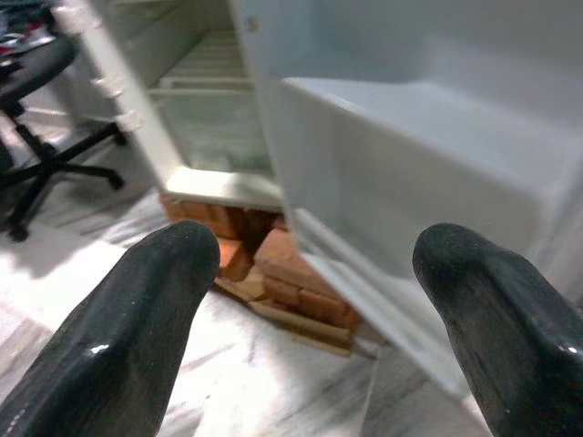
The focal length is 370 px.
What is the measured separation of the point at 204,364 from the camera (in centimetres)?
86.1

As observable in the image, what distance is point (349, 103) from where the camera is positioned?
362 mm

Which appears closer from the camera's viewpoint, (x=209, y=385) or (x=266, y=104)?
(x=266, y=104)

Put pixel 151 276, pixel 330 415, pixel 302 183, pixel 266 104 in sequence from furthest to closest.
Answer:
pixel 330 415
pixel 302 183
pixel 266 104
pixel 151 276

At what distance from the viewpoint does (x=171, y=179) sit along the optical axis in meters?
0.922

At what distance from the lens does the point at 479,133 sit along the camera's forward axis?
0.294 metres

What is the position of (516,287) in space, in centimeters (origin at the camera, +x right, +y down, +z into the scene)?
(3.9, 1.2, 6.6)

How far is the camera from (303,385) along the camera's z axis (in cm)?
79.4

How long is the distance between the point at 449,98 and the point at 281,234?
0.555 m

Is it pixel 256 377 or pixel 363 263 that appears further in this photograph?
pixel 256 377

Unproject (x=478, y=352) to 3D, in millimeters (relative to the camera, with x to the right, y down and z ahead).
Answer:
(38, 27, 75)

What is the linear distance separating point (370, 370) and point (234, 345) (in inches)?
12.45

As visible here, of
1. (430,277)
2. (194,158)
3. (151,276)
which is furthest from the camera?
(194,158)

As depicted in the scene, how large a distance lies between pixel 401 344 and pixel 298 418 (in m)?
0.361

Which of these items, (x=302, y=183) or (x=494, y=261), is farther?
(x=302, y=183)

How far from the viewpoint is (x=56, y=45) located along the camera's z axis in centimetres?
112.8

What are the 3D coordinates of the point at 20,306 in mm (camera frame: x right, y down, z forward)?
(-790, 256, 1080)

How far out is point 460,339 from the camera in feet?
0.274

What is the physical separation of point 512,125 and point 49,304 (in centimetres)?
120.7

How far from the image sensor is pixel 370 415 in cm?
73.3

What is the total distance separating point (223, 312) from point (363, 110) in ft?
2.386

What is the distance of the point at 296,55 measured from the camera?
0.410 meters

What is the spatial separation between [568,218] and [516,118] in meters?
0.086
